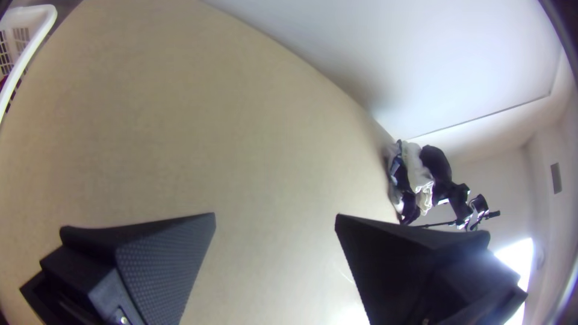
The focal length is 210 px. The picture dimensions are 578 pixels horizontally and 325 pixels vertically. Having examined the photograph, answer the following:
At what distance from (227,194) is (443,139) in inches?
56.46

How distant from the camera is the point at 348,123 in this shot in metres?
0.575

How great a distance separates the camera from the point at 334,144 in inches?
19.51

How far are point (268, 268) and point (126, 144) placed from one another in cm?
26.9

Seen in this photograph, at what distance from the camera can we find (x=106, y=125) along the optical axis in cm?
19.0

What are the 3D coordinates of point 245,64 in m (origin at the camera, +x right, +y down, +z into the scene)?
(-0.054, -0.197, 0.363)

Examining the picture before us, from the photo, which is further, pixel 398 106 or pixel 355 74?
pixel 398 106

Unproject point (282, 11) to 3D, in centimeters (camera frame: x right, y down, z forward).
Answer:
(2.3, -41.5, 44.5)

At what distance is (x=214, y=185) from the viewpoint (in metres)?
0.274

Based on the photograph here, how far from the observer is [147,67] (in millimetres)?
237

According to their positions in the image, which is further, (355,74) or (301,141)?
(355,74)

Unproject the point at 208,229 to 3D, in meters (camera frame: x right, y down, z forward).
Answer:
(-0.033, 0.031, 0.096)

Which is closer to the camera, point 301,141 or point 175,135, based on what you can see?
point 175,135

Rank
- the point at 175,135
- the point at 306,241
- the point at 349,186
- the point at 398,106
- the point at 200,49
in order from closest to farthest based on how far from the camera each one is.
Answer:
the point at 175,135 < the point at 200,49 < the point at 306,241 < the point at 349,186 < the point at 398,106

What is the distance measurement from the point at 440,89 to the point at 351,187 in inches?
26.19

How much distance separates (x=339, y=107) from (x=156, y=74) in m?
0.485

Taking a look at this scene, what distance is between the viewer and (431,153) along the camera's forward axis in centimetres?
61.9

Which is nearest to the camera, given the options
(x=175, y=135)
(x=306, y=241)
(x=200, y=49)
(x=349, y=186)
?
(x=175, y=135)

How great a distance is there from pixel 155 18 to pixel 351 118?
1.895 ft

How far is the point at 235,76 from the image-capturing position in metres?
0.340

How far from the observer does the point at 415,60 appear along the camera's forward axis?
53.7cm

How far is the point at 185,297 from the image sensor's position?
0.073 meters

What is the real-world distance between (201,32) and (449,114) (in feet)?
3.848
